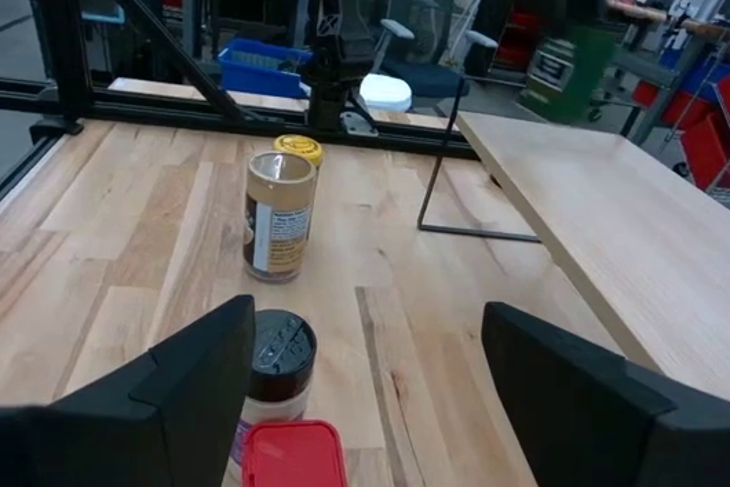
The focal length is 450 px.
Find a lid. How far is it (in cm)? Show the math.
Position in the image: (292, 453)
Edge pixels: (244, 453), (342, 453)
Size in the image = 342 - 244 = 98 px
Real size ≈ 4.7 cm
Depth = focal length * real size / size in the image = 450 * 4.7 / 98 = 21.6 cm
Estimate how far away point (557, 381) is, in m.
0.077
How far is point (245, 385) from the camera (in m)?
0.097
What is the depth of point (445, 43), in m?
3.178
